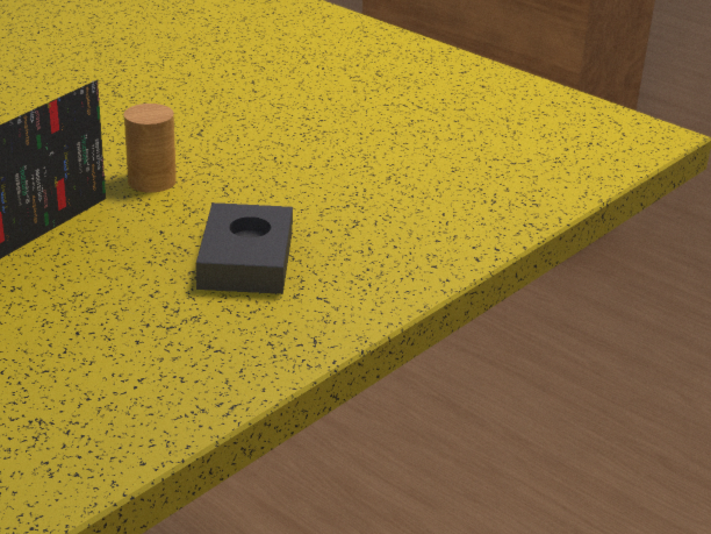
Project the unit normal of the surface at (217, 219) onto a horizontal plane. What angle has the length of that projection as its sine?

about 0 deg

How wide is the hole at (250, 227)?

about 2.7 cm

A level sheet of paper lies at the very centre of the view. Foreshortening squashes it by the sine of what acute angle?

about 31 deg

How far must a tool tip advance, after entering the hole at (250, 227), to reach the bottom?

about 1.0 cm

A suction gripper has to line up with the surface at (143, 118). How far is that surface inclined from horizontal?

about 1 deg

